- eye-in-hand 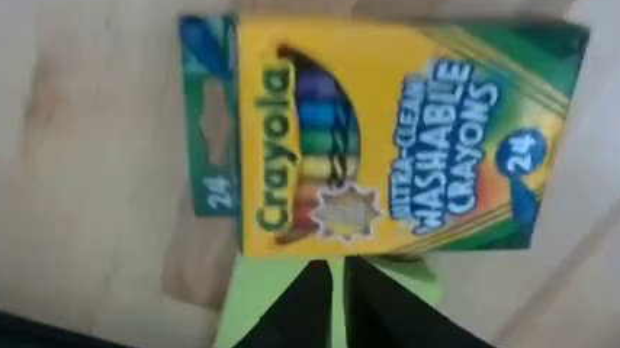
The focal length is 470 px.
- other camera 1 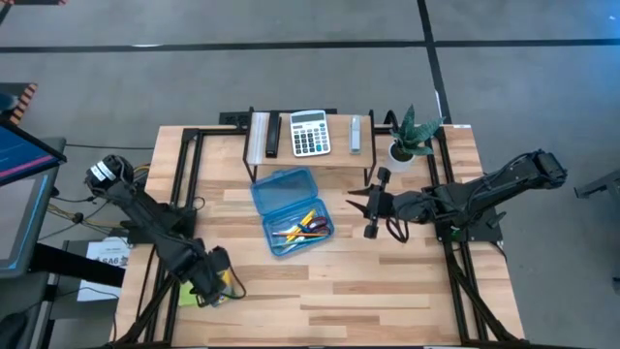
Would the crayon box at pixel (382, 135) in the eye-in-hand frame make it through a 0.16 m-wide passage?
yes

